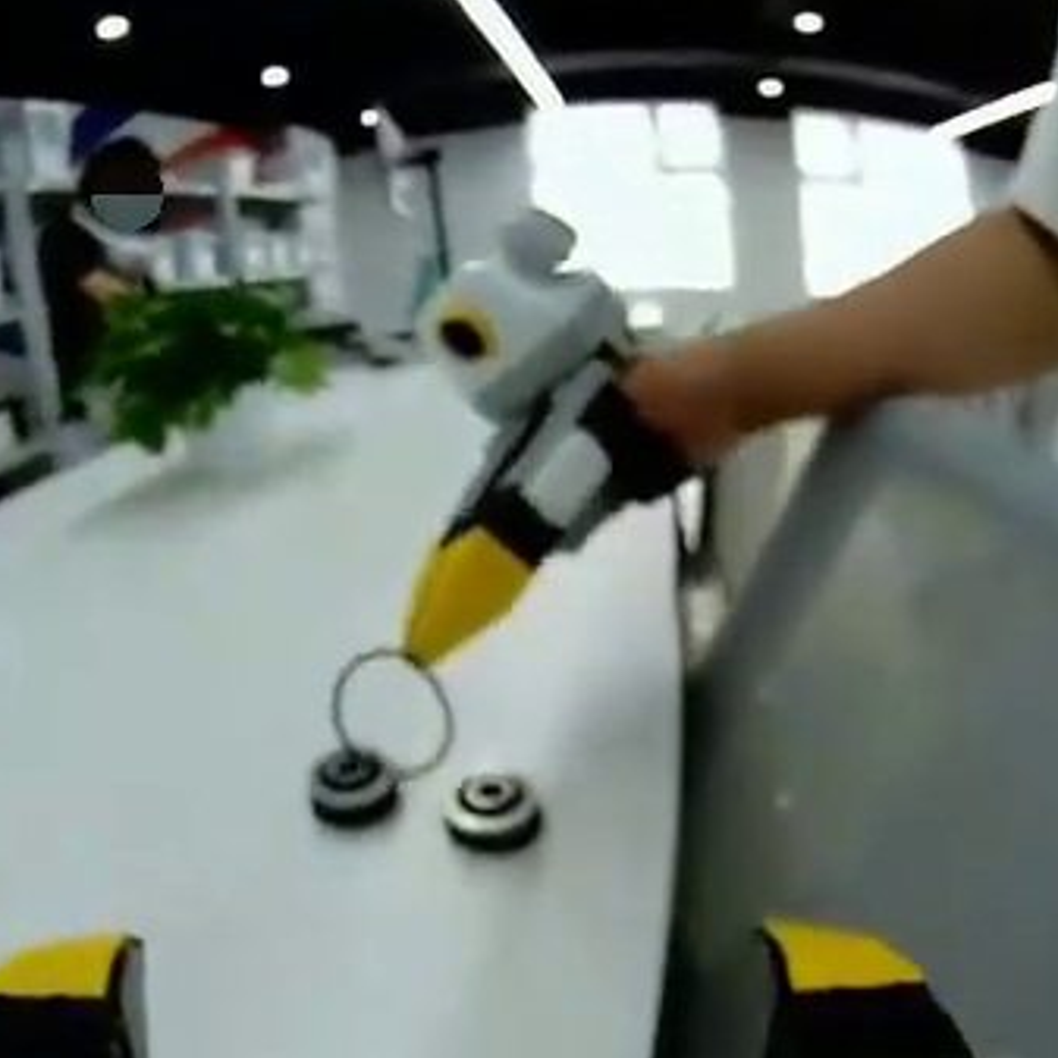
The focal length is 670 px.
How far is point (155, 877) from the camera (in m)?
0.278
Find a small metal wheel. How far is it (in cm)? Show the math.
Position in the image: (491, 817)
Opposite edges: (447, 813), (541, 813)
Apparent size = 541 - 447 = 94 px
Physical size: about 4.0 cm
Depth = focal length * physical size / apparent size = 670 * 4.0 / 94 = 28.5 cm
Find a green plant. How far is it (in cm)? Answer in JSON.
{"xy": [177, 359], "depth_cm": 76.7}
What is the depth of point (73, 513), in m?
0.892
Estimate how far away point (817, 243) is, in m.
3.790
